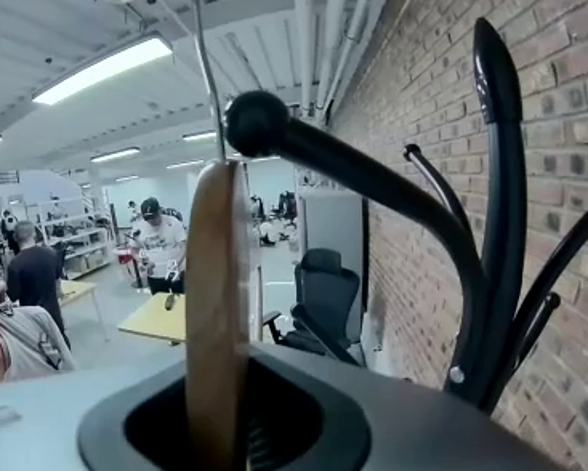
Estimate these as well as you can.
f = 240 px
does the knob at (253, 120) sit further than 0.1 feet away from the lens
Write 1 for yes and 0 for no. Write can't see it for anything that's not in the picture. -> 1
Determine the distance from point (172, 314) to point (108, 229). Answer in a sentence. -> Measured in 3D, the distance from point (172, 314) to point (108, 229) is 12.5 feet.
